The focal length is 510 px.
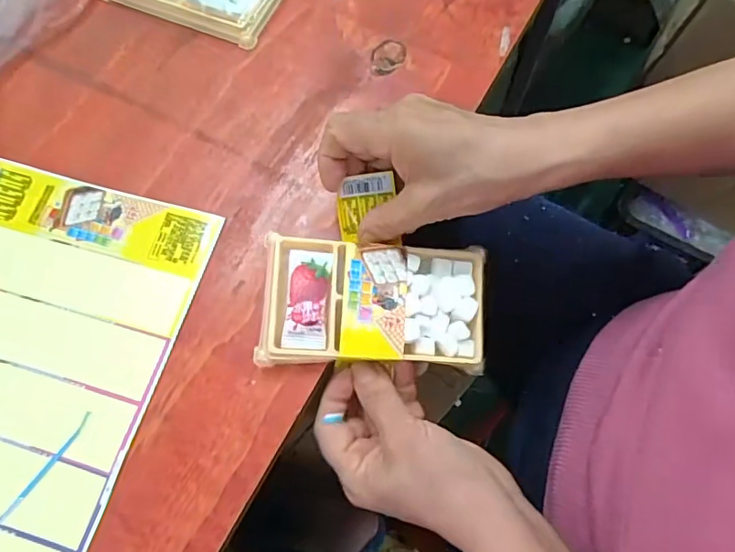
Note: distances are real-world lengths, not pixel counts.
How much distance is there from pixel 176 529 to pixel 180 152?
0.776 feet

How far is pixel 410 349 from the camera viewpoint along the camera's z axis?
1.007ft

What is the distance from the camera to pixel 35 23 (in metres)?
0.39

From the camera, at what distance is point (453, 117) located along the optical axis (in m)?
0.27

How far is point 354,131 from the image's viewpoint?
0.28 m

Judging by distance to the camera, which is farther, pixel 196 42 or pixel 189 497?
pixel 196 42

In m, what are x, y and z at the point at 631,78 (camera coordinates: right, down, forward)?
(0.634, -0.475, 1.228)

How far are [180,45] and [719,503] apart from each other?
42.1cm

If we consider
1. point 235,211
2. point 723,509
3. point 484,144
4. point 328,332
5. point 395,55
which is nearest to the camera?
point 723,509

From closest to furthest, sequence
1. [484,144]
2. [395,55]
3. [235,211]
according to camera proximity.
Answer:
[484,144] → [235,211] → [395,55]

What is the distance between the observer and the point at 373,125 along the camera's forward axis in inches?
10.86

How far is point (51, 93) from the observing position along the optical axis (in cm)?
36.8

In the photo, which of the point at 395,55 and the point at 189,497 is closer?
the point at 189,497

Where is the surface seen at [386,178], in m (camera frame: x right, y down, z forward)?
(0.011, -0.060, 0.313)

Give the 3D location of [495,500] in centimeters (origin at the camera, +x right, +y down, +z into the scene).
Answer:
(6.5, 11.3, 25.8)

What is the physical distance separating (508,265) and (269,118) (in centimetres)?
20.9

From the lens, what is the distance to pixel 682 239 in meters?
0.76

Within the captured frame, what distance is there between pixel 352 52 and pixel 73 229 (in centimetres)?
23.0

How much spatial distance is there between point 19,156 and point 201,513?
26.6cm

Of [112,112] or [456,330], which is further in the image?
[112,112]

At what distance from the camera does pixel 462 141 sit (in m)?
0.27

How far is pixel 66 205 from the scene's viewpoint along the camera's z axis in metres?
0.34
